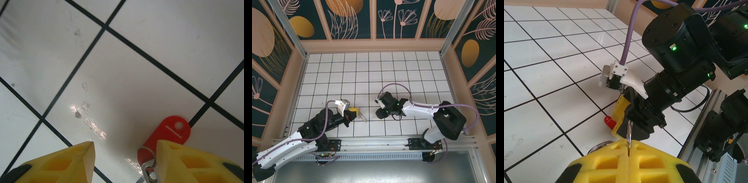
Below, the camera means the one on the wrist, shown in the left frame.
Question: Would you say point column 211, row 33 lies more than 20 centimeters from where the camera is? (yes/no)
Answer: no

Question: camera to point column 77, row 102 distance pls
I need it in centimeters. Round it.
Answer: Point column 77, row 102 sits about 13 centimeters away.

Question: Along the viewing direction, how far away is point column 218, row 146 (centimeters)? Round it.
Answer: Depth: 11 centimeters.

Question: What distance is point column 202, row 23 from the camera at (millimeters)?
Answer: Point column 202, row 23 sits about 107 millimeters away.

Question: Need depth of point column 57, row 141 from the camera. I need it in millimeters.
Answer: I'd say 135 millimeters.

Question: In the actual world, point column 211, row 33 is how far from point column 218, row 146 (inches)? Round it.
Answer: It's about 3 inches.

